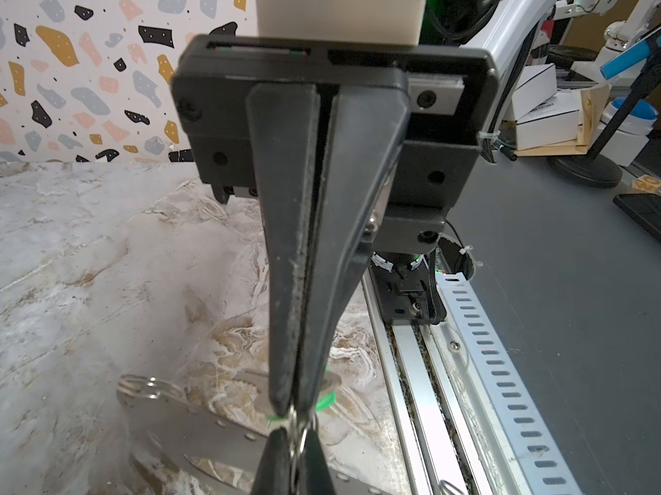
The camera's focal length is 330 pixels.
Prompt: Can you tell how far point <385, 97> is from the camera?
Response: 10.2 centimetres.

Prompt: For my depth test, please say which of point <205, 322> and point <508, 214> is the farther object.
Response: Point <508, 214>.

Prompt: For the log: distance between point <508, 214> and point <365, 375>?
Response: 37.9 centimetres.

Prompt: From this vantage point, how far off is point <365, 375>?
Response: 32.5 centimetres.

